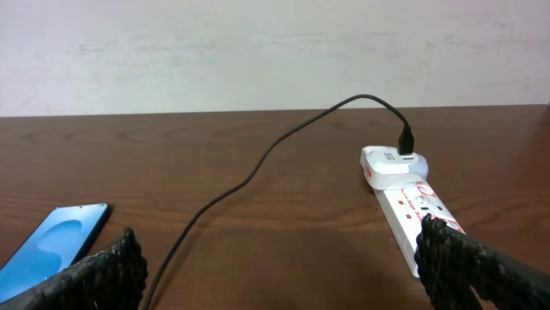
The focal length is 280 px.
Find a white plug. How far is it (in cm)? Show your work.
Position in the image: (394, 171)
Edge pixels: (394, 147), (394, 189)
Apparent span = 189 - 147 = 42 px
True span ~ 5.3 cm
Depth = focal length * true span / apparent span = 280 * 5.3 / 42 = 35.3 cm
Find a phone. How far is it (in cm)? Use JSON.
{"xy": [58, 244], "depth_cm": 30.5}
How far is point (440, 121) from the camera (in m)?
0.552
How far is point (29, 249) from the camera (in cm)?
30.2
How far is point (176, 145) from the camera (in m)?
0.503
